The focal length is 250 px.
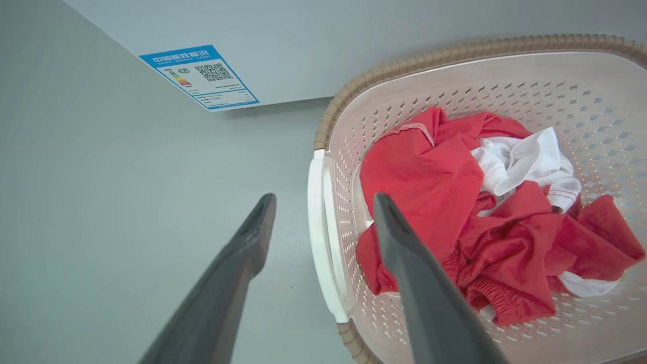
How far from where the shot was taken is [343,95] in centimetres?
19.3

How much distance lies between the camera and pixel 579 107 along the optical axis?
0.722ft

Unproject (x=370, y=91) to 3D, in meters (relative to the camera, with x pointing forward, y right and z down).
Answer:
(0.203, 0.038, -0.085)

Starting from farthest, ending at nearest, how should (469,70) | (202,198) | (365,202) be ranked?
(202,198), (365,202), (469,70)

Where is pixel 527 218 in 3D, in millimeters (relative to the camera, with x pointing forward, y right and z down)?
(220, 186, 22)

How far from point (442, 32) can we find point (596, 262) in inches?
9.90

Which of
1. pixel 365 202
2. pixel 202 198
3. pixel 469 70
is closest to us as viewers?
pixel 469 70

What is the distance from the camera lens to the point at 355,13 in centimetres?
18.3

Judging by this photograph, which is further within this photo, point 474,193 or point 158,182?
point 158,182

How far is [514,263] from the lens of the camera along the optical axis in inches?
7.89

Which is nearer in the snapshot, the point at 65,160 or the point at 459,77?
the point at 459,77

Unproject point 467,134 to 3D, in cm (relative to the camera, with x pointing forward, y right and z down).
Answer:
(25.0, 14.8, -6.1)

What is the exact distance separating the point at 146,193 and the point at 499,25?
46.2 centimetres

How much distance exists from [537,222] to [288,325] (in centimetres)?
29.2

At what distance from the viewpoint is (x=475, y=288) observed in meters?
0.22

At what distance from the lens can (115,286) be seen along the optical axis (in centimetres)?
33.6

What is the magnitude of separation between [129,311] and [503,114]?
529 millimetres

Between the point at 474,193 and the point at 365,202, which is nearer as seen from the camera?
the point at 474,193

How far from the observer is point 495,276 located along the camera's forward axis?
20.6 cm

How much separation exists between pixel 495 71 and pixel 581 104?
0.320ft

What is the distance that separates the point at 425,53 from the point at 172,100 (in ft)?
1.21

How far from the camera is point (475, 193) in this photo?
8.55 inches

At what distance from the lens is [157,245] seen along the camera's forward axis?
13.45 inches
